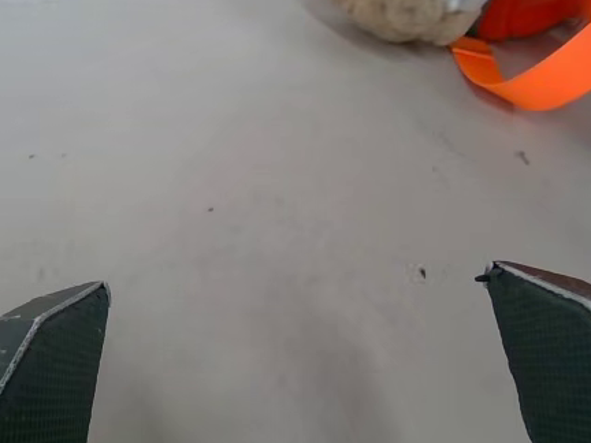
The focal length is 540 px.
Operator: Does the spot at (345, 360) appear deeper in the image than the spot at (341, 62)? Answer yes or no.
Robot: No.
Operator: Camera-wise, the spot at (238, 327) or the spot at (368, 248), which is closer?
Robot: spot at (238, 327)
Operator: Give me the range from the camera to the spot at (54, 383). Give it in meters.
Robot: 0.071
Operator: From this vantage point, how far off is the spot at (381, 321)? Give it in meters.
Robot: 0.166
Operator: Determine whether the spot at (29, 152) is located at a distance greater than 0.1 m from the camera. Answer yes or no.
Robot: Yes.
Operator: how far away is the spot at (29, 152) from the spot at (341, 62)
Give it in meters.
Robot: 0.158
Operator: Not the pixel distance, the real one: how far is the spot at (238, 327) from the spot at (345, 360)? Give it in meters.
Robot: 0.032
